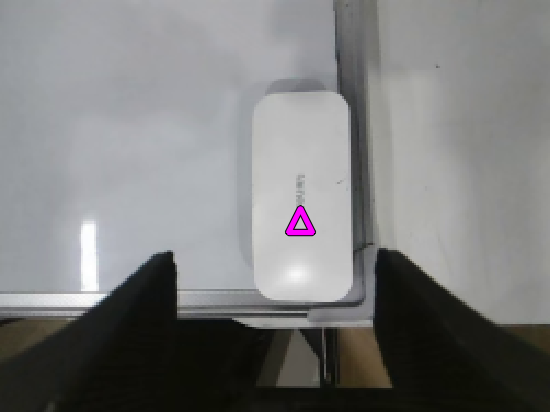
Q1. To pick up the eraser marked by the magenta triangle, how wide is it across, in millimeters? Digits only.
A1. 63

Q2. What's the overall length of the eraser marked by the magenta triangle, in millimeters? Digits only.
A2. 137

